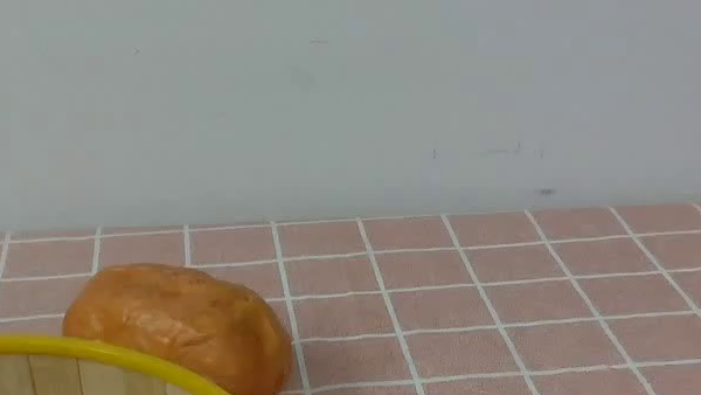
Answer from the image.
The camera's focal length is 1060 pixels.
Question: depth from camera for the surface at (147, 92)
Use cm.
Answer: 56.2

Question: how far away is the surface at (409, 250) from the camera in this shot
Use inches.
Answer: 22.0

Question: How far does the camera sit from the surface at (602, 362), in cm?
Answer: 46.7

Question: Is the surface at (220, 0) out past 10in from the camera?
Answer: yes

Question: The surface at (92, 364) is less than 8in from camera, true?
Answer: no

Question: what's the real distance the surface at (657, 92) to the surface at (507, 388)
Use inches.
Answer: 8.8

